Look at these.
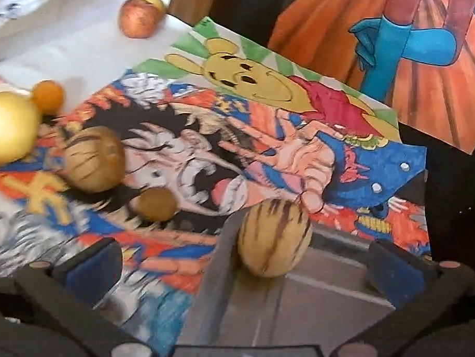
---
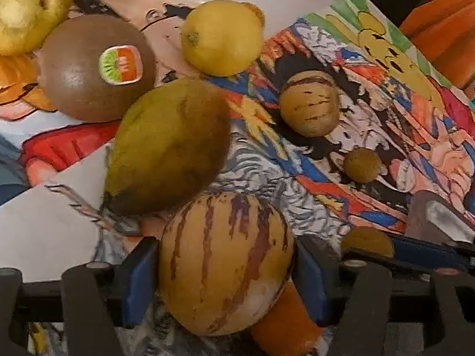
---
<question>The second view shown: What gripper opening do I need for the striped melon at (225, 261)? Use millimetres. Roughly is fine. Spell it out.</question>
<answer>Forty-one millimetres</answer>
